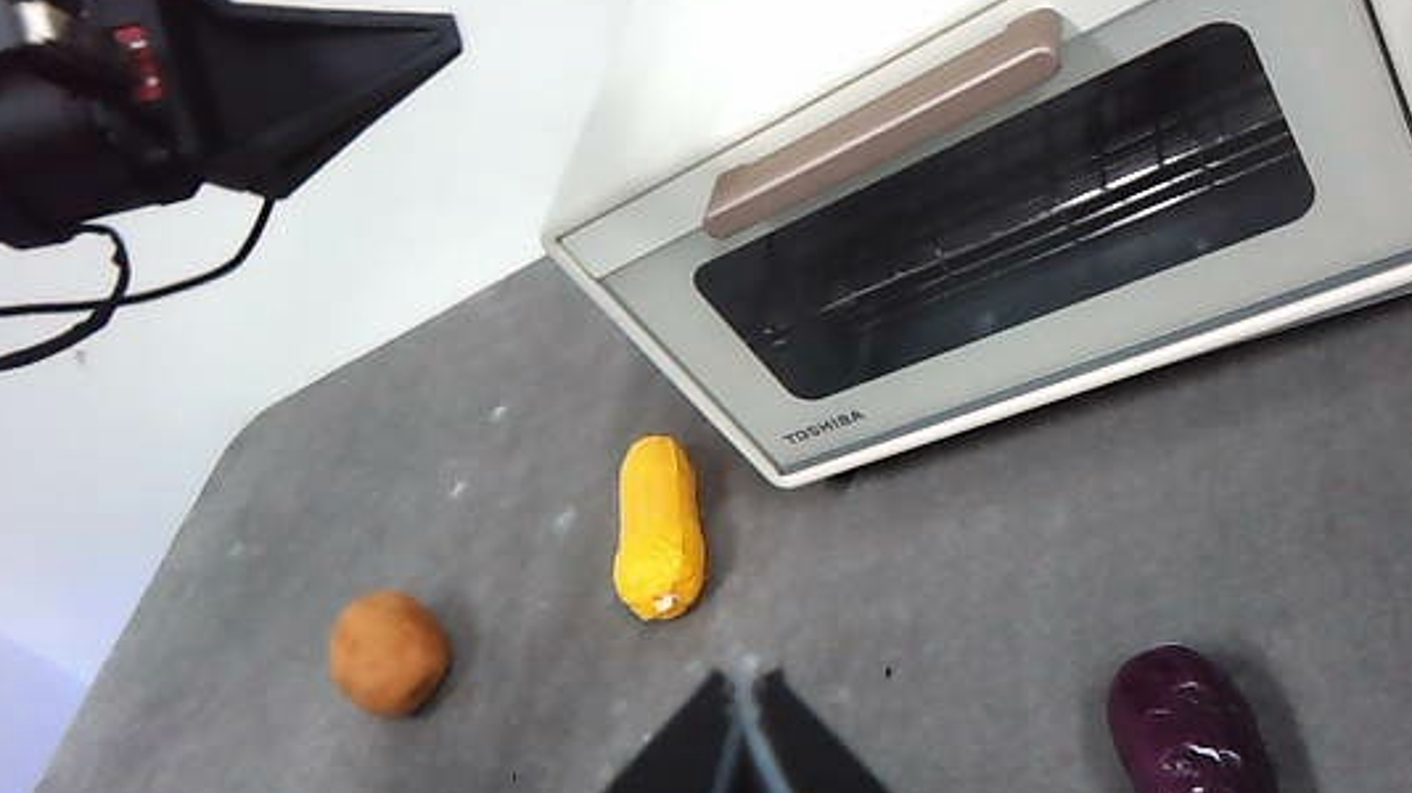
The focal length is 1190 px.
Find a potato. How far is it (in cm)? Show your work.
Position in the image: (390, 654)
Opposite edges: (343, 607), (433, 697)
Size in pixels = √((433 − 343)² + (697 − 607)²) = 127 px
Real size ≈ 7.4 cm
Distance = focal length × real size ÷ size in pixels = 1190 × 7.4 ÷ 127 = 69.3 cm
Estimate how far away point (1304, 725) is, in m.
0.378
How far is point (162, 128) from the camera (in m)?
0.373
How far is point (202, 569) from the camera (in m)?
0.988
